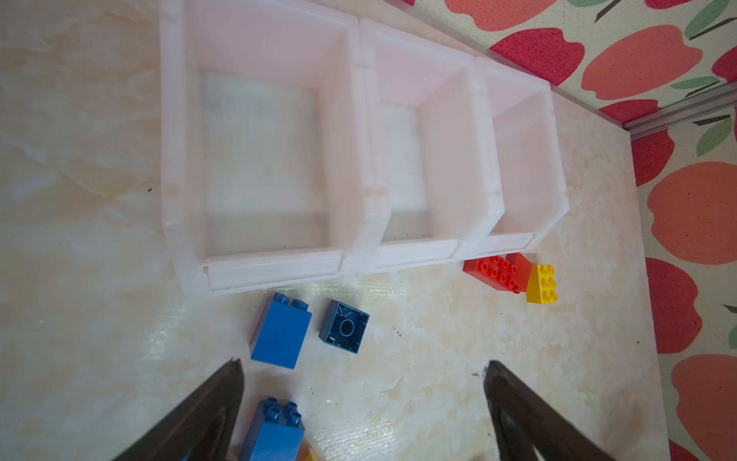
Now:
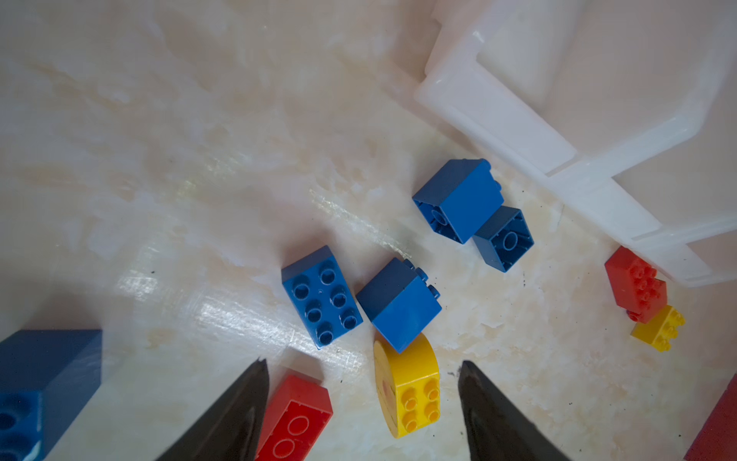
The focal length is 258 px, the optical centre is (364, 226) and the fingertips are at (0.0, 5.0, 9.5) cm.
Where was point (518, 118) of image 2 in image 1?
[272, 266]
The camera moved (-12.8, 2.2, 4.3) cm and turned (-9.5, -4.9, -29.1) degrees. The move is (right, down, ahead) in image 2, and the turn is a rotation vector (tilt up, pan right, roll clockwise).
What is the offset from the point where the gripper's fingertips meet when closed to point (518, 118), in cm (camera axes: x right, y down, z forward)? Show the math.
Same point in image 1: (272, 266)
Lens distortion: small
With the camera's turn undone = (272, 266) rotated by (9.5, 4.9, 29.1) degrees = (298, 181)
Disparity in x = 298 - 518 = -220 px
Pixels from centre = 298 - 364 = -66 px
Depth = (focal length * move right - pixels from centre * move ahead) / disparity = (258 * (-12.8) - (-66) * 4.3) / (-220) = (-3302.4 - (-283.8)) / (-220) = -3018.6 / (-220) = 13.7 cm
Right of the camera ~ 8.2 cm
Down from the camera ~ -5.4 cm
From the fingertips = (right, down, depth) - fingertips = (8.2, -5.4, 13.7) - (0.0, 5.0, 9.5) = (8.2, -10.4, 4.2) cm
Between the fingers? no
